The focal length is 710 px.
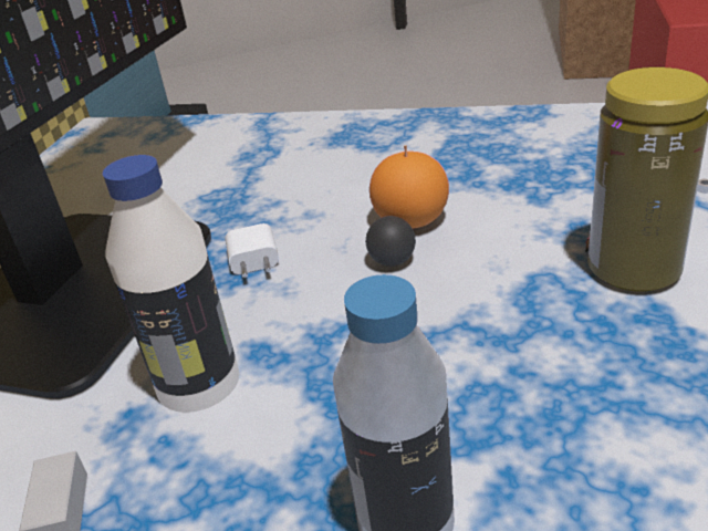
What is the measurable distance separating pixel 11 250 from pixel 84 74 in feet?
0.504

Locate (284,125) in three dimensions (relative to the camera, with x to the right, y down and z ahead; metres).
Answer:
(-0.081, -0.164, 0.827)

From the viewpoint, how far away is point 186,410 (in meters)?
0.460

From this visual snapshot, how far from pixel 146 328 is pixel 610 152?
0.312 meters

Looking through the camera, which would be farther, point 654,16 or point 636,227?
point 654,16

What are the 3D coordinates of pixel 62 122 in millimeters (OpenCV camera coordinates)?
(-365, -179, 879)

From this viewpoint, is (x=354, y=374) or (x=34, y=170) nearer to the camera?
(x=354, y=374)

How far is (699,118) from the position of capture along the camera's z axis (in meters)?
0.439

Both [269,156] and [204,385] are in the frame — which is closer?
[204,385]

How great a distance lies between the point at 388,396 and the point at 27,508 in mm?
223

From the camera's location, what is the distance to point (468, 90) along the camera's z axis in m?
2.618

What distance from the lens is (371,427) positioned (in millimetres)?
306

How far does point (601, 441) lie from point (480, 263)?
187 mm

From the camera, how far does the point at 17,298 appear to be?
566mm

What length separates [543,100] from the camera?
2.466 m

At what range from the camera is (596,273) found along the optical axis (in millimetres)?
519

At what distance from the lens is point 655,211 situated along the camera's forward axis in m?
0.465
